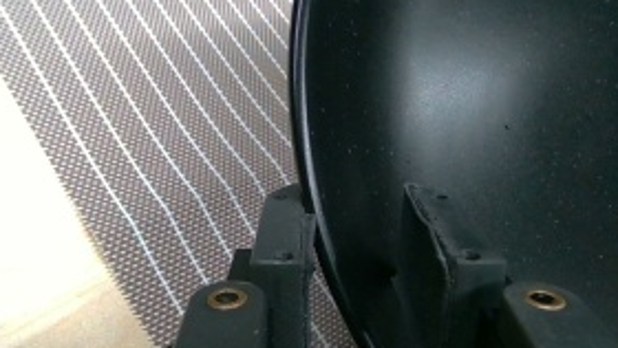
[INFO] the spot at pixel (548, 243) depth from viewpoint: 0.146 m
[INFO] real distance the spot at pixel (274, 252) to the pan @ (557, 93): 0.130 m
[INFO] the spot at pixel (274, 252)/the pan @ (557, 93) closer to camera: the spot at pixel (274, 252)
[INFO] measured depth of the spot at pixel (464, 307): 0.074 m
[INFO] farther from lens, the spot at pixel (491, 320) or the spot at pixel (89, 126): the spot at pixel (89, 126)
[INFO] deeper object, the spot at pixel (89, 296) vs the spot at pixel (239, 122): the spot at pixel (239, 122)
